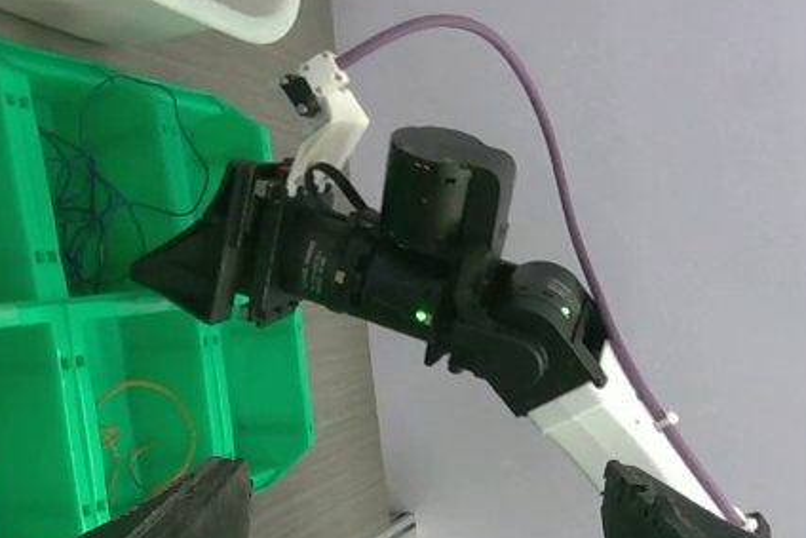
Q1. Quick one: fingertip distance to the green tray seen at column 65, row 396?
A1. about 14.0 inches

